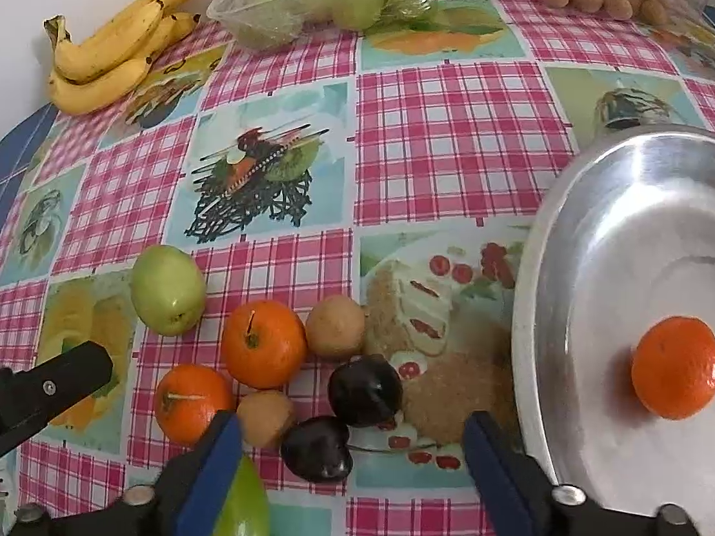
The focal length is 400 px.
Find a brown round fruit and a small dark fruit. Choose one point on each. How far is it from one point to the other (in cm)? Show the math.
Brown round fruit: pixel (335, 327), depth ~ 15.6 cm
Small dark fruit: pixel (313, 449), depth ~ 14.4 cm
Gap in the image plane ~ 4.7 cm
Depth gap = 15.6 - 14.4 = 1.2 cm
Total distance = sqrt(gap in the image plane**2 + depth gap**2) = sqrt(4.7**2 + 1.2**2) = 4.9 cm
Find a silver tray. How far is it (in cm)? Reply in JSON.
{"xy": [657, 225], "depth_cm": 15.2}
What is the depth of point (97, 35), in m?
0.297
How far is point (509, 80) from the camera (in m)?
0.204
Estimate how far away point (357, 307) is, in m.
0.161
